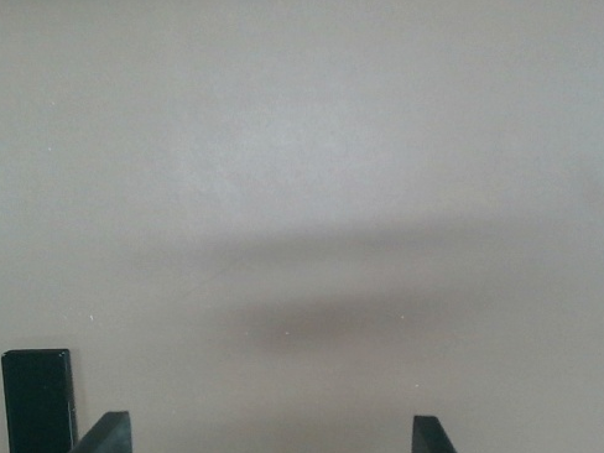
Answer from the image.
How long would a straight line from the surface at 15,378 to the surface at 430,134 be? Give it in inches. 20
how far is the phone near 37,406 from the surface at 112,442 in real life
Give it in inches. 19
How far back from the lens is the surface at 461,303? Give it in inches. 20
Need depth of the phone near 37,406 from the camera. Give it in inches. 20
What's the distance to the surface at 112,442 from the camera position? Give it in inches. 5
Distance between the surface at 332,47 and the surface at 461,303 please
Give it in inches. 12
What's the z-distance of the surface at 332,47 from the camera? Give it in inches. 20
